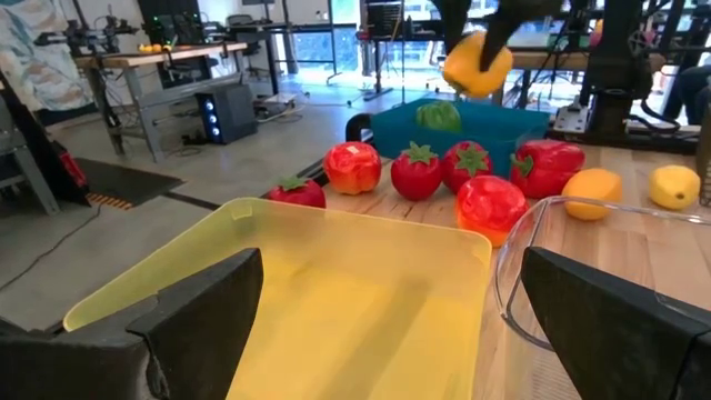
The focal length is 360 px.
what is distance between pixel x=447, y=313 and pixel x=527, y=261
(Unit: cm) They're about 21.4cm apart.
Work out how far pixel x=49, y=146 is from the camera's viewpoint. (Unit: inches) 89.6in, roughly.
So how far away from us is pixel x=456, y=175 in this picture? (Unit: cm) About 46.6cm from the camera.
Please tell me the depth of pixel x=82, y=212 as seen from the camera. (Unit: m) Somewhere near 2.313m.
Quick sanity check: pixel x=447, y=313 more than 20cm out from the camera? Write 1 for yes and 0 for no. 1
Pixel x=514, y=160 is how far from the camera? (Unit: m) Pixel x=514, y=160 sits about 0.477m away.
